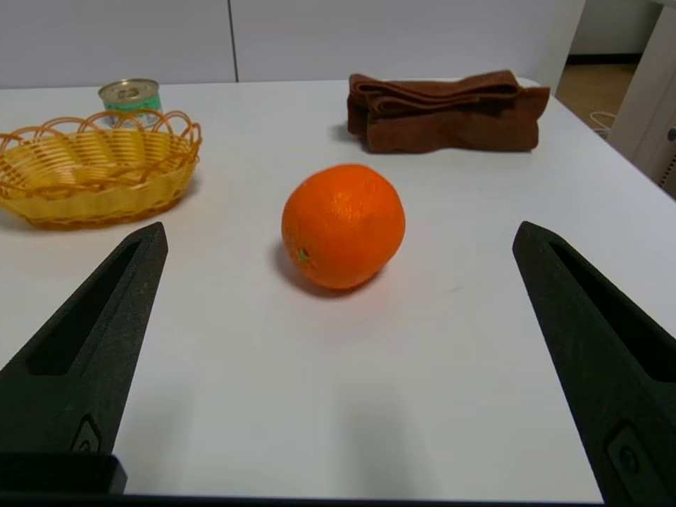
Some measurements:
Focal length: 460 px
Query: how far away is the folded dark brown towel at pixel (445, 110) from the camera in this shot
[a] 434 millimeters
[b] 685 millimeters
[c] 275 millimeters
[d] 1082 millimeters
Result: [a] 434 millimeters
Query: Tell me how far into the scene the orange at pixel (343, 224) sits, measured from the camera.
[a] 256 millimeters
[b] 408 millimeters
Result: [a] 256 millimeters
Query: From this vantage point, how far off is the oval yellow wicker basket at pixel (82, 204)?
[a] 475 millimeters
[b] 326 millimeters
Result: [b] 326 millimeters
